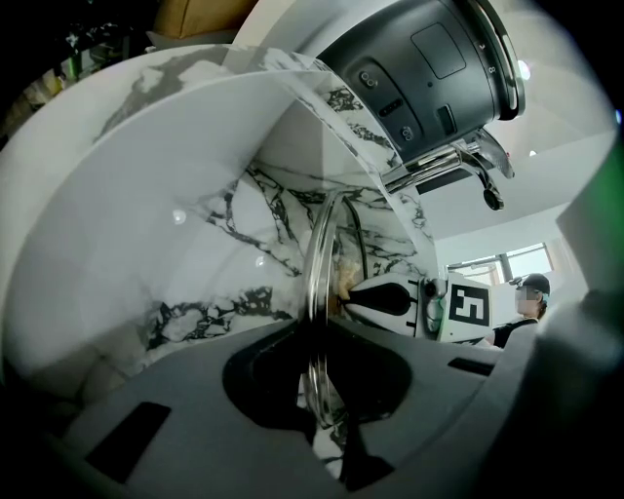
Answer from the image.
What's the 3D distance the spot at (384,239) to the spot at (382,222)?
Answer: 59 mm
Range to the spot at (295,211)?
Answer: 266 mm
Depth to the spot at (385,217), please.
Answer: 256 mm
